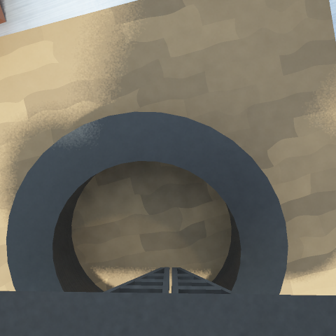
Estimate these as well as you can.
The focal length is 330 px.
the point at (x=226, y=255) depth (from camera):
157 millimeters.
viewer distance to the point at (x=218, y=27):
141 millimeters.
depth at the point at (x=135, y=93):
147 millimeters.
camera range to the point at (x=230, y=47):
143 millimeters.
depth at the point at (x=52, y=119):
150 millimeters.
